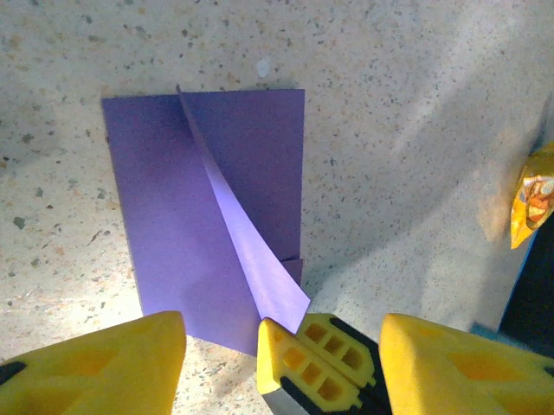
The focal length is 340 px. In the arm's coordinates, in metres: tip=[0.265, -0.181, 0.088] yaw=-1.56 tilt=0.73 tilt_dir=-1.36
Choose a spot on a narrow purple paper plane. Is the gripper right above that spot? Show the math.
Narrow purple paper plane: pixel (209, 163)
Where the gripper would land: (165, 240)
Offset right in the image ≈ 0.021 m
Offset up in the image ≈ 0.033 m
Image right, in the arm's axes = (cos(yaw), sin(yaw)) = (cos(-1.56), sin(-1.56)) = (0.011, -1.000)
Image up, in the arm's axes = (-sin(yaw), cos(yaw)) = (1.000, 0.011)
Move = offset right × image right + offset up × image up = 0.021 × (0.011, -1.000) + 0.033 × (1.000, 0.011) = (0.033, -0.021) m
Goal = tip + move = (0.265, -0.181) + (0.033, -0.021) = (0.298, -0.202) m
Length of the move = √(0.033² + (-0.021)²) = 0.039 m
Lined up (within 0.02 m)? 0.039 ≥ 0.02, so no
